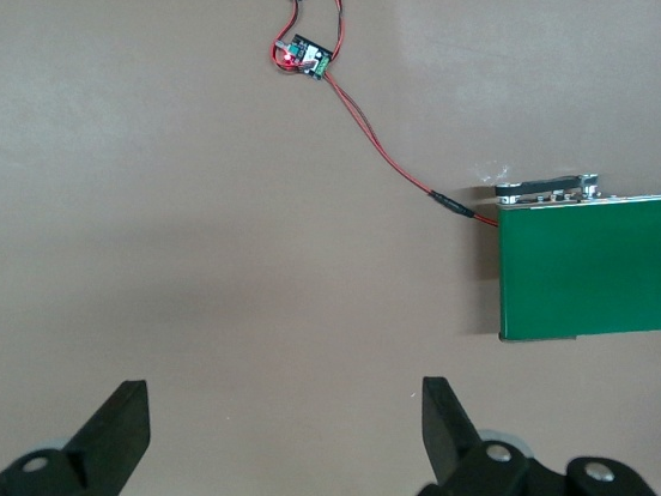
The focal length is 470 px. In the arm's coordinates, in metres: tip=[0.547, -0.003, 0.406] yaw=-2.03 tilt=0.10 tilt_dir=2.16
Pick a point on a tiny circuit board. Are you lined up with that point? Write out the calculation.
Tiny circuit board: pixel (307, 53)
Where the gripper would land: (326, 205)
Offset right in the picture ≈ -0.018 m
Offset up in the picture ≈ 0.179 m
Picture right, in the arm's axes = (cos(yaw), sin(yaw)) = (cos(-2.03), sin(-2.03)) = (-0.443, -0.896)
Picture up, in the arm's axes = (-sin(yaw), cos(yaw)) = (0.896, -0.443)
Move = offset right * picture right + offset up * picture up = -0.018 * (-0.443, -0.896) + 0.179 * (0.896, -0.443) = (0.168, -0.063) m
New position = tip + move = (0.547, -0.003) + (0.168, -0.063) = (0.715, -0.066) m
Distance to move = sqrt(0.168^2 + (-0.063)^2) = 0.179 m
Lined up (within 0.02 m)? 0.179 >= 0.02, so no
